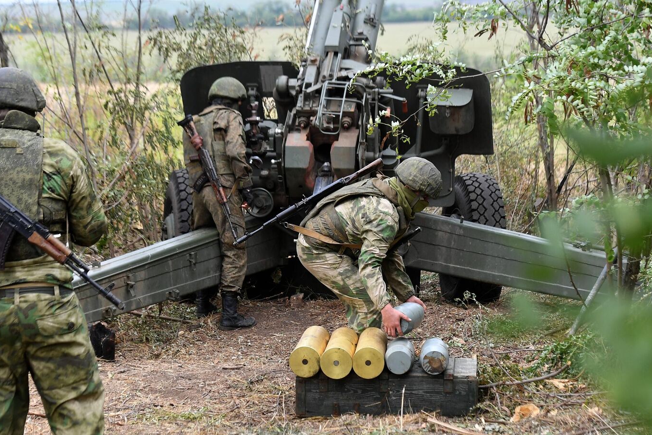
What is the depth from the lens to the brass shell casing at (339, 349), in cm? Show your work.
Opposite edges: (344, 327), (332, 379)
Actual size across the line of sight ~ 27.4 cm
Apparent size = sqrt((344 - 332)**2 + (379 - 327)**2) = 53 px
Focal length ~ 850 px
Depth = focal length * actual size / apparent size = 850 * 27.4 / 53 = 439.4 cm
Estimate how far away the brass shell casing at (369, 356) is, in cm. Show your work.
Opposite edges: (371, 327), (366, 379)
Actual size across the line of sight ~ 26.4 cm
Apparent size = sqrt((371 - 366)**2 + (379 - 327)**2) = 52 px
Depth = focal length * actual size / apparent size = 850 * 26.4 / 52 = 431.5 cm
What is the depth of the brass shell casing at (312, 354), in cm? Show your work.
Opposite edges: (317, 325), (301, 377)
Actual size across the line of sight ~ 28.2 cm
Apparent size = sqrt((317 - 301)**2 + (377 - 325)**2) = 54 px
Depth = focal length * actual size / apparent size = 850 * 28.2 / 54 = 443.9 cm
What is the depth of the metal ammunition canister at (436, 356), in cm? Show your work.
Opposite edges: (435, 337), (434, 374)
Actual size across the line of sight ~ 19.1 cm
Apparent size = sqrt((435 - 434)**2 + (374 - 337)**2) = 37 px
Depth = focal length * actual size / apparent size = 850 * 19.1 / 37 = 438.8 cm
